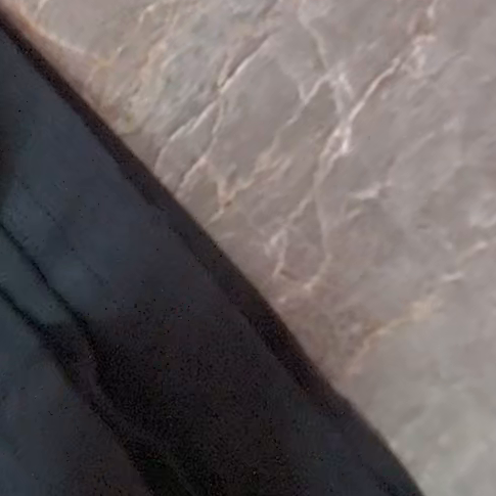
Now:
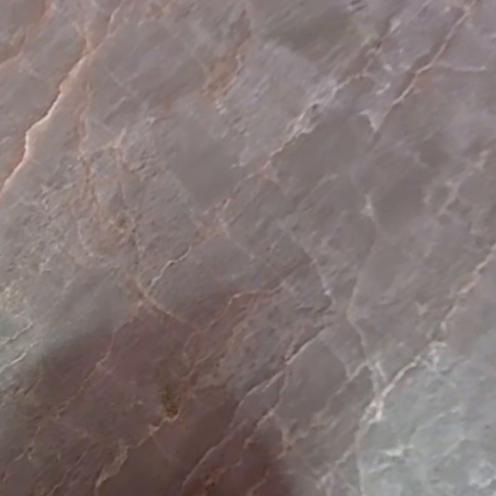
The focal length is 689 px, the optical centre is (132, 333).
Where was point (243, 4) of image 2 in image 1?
out of view
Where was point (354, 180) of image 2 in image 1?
out of view
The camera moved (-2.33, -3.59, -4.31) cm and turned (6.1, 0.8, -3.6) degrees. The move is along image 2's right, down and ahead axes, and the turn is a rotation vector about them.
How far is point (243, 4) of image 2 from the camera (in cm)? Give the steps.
Same point in image 1: out of view, so can't triangulate
Depth ≈ 19.4 cm
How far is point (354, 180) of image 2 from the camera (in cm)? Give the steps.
Same point in image 1: out of view, so can't triangulate
Depth ≈ 18.3 cm
